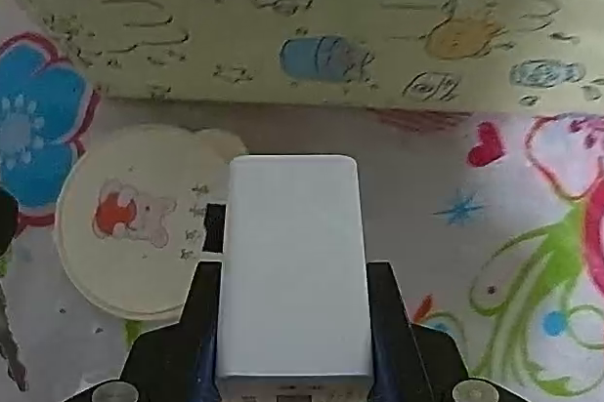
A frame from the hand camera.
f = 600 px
Quick one: is the white charger block at 293,265 under 6 centimetres wide? Return JSON.
=> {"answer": true}
Now determine: the cartoon-print box or the white charger block at 293,265, which is farther from the camera? Return JSON.
=> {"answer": "cartoon-print box"}
